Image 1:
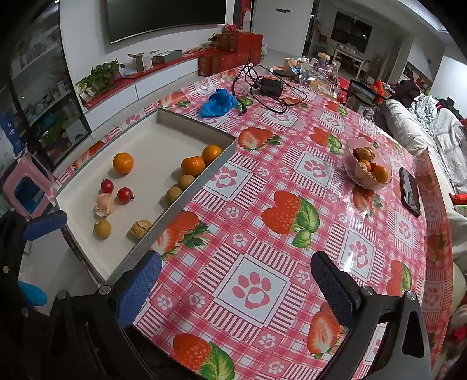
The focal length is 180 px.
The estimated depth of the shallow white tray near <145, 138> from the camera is 12.7 inches.
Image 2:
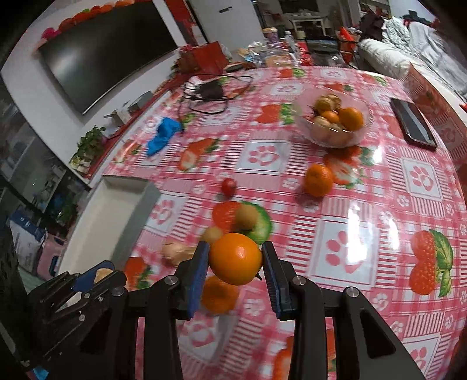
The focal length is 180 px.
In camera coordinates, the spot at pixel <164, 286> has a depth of 2.7 inches.
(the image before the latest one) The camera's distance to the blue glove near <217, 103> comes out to 15.7 inches.
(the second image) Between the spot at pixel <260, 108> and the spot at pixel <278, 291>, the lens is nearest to the spot at pixel <278, 291>.
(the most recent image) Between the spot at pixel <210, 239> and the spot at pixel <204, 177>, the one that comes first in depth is the spot at pixel <210, 239>.
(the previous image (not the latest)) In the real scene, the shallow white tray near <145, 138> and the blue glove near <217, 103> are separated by 7.7 inches, point to point.
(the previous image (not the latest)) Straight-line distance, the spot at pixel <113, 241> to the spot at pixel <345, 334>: 13.6 inches.
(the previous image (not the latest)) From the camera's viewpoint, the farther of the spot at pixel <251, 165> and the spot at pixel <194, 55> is the spot at pixel <194, 55>.
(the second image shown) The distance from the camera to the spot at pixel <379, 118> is 8.9 inches.
